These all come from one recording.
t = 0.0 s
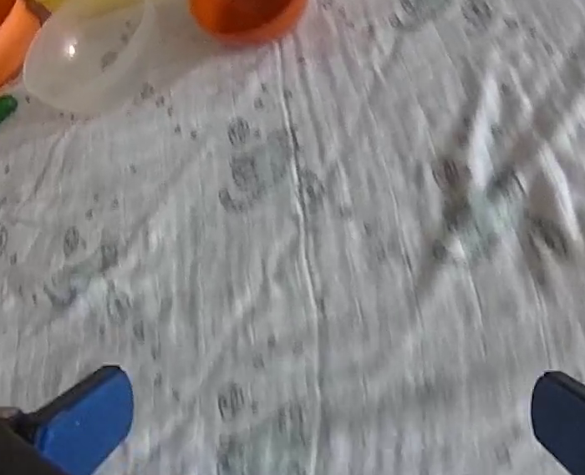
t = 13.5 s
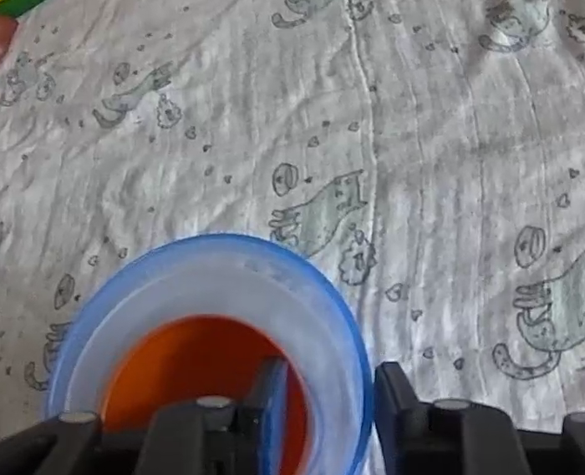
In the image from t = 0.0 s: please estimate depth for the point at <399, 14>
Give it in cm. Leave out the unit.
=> 30.6
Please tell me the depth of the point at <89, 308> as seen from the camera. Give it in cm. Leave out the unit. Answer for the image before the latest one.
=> 28.9
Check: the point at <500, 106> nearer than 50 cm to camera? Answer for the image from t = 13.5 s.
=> Yes.
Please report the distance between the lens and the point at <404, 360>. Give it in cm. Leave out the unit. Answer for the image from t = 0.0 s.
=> 22.2
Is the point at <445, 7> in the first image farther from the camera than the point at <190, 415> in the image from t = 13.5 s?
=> Yes.
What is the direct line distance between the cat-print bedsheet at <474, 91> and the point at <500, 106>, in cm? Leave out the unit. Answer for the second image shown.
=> 1.3
